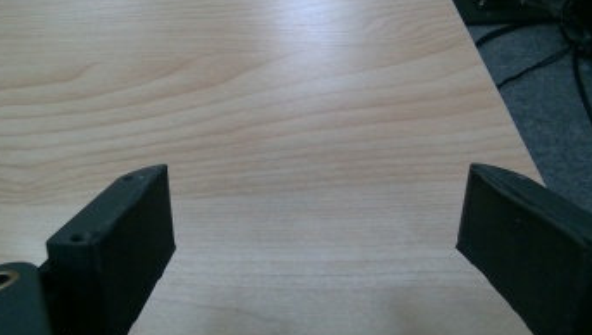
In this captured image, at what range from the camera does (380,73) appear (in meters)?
0.18

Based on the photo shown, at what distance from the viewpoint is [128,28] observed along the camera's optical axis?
21.1 centimetres

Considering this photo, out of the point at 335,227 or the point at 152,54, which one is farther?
the point at 152,54

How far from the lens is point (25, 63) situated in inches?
7.70

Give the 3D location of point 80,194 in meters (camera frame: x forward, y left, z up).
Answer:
(0.149, 0.087, -0.011)

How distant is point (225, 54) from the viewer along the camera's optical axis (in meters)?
0.20

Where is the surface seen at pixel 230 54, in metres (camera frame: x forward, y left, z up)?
(0.195, 0.034, 0.059)

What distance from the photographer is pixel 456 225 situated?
138 millimetres

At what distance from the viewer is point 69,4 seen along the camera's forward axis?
8.91 inches

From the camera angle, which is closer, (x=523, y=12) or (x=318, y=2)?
(x=318, y=2)

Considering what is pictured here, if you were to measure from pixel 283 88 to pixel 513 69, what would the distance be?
1.12 m

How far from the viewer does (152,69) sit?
0.19 m

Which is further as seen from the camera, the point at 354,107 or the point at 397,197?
the point at 354,107

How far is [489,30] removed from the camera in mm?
1180

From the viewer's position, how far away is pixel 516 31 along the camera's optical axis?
1.17 m

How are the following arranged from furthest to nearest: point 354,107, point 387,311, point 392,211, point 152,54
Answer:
point 152,54 > point 354,107 > point 392,211 > point 387,311

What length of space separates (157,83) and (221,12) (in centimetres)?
6.3

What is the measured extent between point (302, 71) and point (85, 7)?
0.483 feet

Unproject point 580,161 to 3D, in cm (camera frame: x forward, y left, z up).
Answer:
(89.7, -67.2, 1.5)

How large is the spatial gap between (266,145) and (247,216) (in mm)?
34

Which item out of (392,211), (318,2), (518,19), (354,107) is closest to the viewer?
(392,211)

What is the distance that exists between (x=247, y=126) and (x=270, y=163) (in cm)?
2.2
